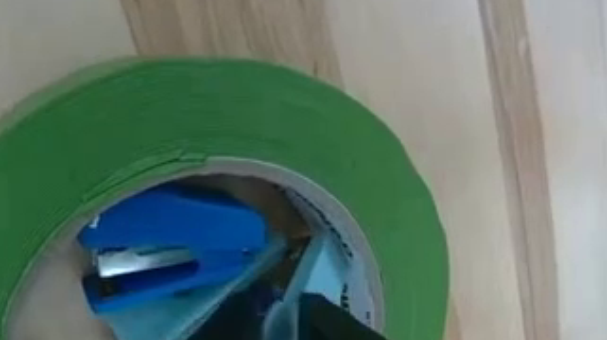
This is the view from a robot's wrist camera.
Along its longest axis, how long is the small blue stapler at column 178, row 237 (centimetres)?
It's 3.5 centimetres long.
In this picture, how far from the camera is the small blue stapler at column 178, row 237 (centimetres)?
I'd say 12.2 centimetres.
